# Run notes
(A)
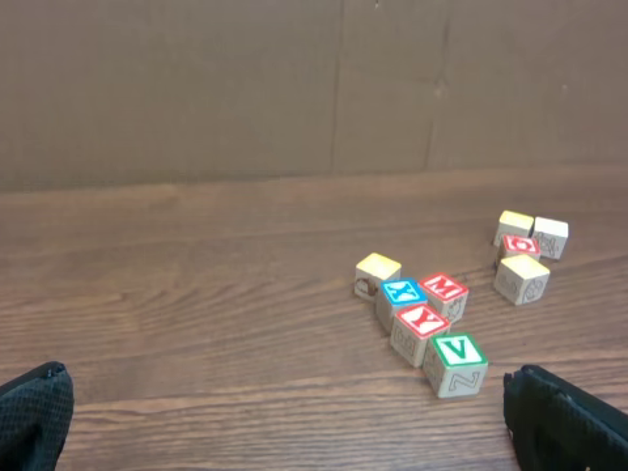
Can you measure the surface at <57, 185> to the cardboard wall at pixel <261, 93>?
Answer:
31.1 cm.
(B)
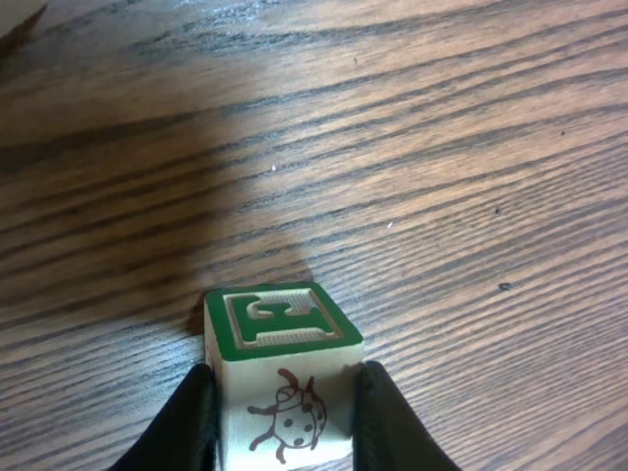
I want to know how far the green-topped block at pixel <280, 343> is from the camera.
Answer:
8.9 cm.
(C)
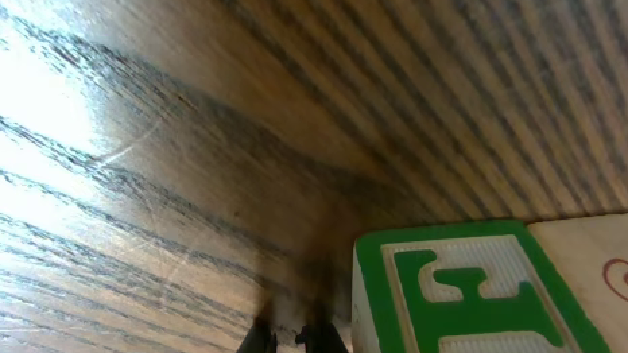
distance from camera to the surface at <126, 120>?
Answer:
5.9 cm.
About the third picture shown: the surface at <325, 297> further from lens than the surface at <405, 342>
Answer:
Yes.
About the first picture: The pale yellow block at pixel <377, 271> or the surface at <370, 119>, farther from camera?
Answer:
The surface at <370, 119>.
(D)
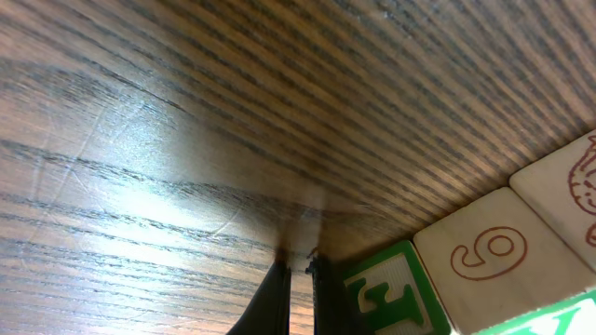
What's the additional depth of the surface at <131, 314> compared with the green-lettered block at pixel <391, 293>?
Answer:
2.2 cm.
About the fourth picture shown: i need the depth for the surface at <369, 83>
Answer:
6.1 cm.
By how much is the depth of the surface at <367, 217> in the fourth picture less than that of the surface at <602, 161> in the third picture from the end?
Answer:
5.0 cm.
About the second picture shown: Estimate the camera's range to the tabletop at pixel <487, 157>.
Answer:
11.9 cm.
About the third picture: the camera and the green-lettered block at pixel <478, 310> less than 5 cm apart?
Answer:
No.
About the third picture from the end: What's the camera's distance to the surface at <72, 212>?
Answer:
8.8 cm.
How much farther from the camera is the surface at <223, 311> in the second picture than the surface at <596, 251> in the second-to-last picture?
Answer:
2.2 cm.
